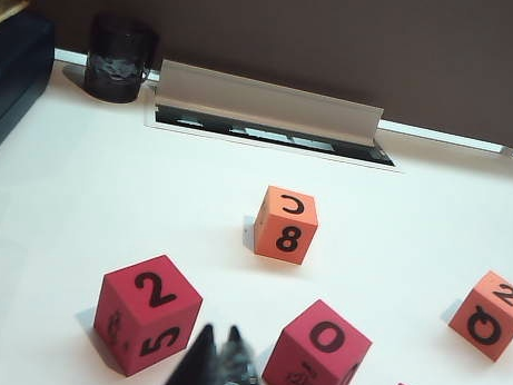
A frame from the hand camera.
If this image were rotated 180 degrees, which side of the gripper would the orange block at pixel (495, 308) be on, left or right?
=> Left.
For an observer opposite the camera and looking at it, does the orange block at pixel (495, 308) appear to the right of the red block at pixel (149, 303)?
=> No.
